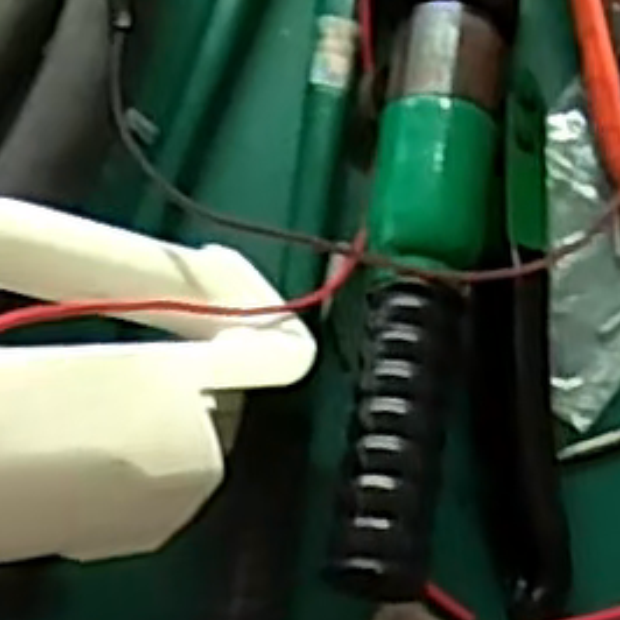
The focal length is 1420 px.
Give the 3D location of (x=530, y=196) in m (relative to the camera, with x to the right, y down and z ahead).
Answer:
(0.079, -0.040, 0.506)

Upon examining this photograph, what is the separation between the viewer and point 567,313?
1.645 ft

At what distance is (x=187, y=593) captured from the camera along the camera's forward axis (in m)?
0.47

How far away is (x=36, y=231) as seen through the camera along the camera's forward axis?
443 mm

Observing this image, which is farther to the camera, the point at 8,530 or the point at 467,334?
the point at 467,334

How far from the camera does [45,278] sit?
44.8 cm

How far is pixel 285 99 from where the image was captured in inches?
20.92

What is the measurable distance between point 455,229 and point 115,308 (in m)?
0.11

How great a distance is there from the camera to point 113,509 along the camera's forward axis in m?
0.40

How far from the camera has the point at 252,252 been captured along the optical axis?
1.635 feet

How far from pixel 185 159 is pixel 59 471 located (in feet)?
0.55

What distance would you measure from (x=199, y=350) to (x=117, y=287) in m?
0.04

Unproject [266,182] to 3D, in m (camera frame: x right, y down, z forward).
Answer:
(-0.015, -0.045, 0.515)

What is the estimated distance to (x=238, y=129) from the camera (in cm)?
53.4

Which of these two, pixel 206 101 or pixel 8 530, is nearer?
pixel 8 530

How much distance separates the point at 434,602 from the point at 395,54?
0.19m

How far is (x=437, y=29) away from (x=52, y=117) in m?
0.13

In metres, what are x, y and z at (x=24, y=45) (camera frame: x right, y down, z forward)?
(-0.098, -0.091, 0.505)

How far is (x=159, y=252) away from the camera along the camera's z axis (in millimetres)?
471

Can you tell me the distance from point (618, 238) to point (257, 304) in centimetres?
13.3
